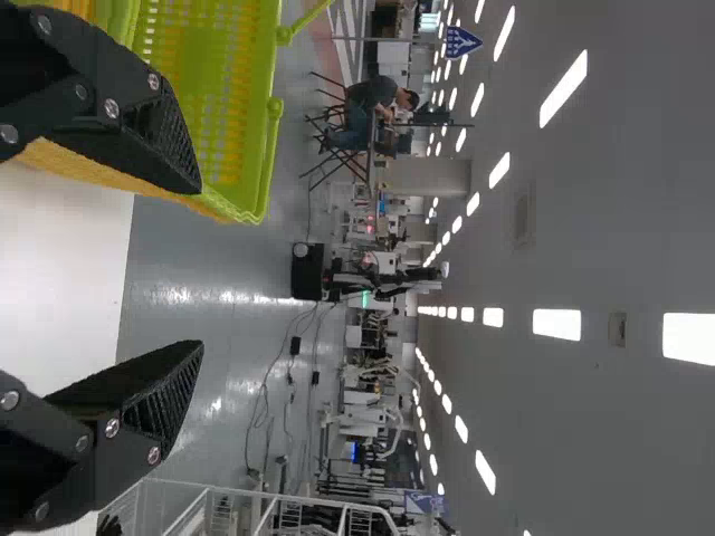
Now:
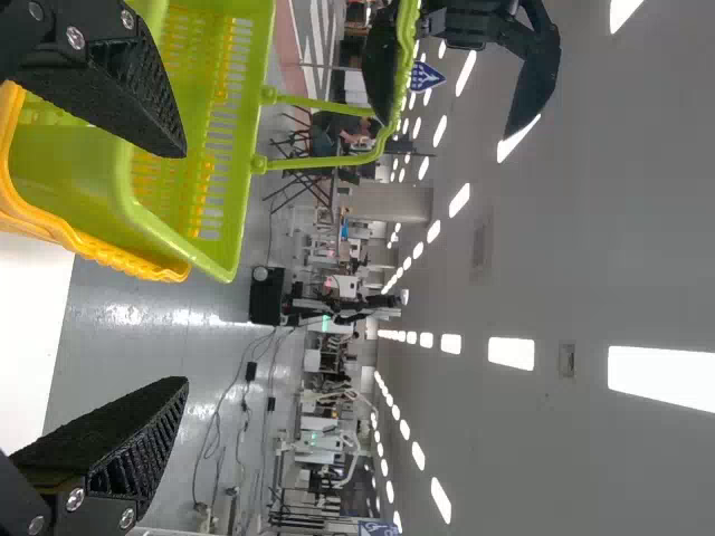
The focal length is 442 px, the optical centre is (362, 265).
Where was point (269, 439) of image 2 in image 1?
[314, 412]
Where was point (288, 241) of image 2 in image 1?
[327, 218]
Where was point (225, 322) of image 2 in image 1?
[269, 297]
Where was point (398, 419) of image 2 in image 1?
[440, 394]
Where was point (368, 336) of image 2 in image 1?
[407, 313]
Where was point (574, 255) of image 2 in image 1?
[624, 220]
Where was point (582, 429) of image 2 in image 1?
[634, 399]
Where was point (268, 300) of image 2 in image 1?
[309, 276]
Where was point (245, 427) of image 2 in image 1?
[291, 399]
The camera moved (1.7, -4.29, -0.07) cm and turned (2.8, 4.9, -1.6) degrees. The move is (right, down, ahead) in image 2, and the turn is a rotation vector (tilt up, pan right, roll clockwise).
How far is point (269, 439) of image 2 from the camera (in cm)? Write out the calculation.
Same point in image 1: (314, 412)
Lens distortion: small
Corrected for the turn = (314, 412) rotated by (-2.8, -4.9, 1.6) degrees = (270, 437)
Shift in y = 437 − 439 = -2 px, too small to triangulate
Depth by eye ≈ 622.2 cm
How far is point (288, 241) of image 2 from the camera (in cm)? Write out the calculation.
Same point in image 1: (327, 218)
Lens distortion: small
Corrected for the turn = (327, 218) rotated by (-2.8, -4.9, 1.6) degrees = (290, 238)
Shift in y = 238 − 241 = -3 px, too small to triangulate
Depth by eye ≈ 629.5 cm
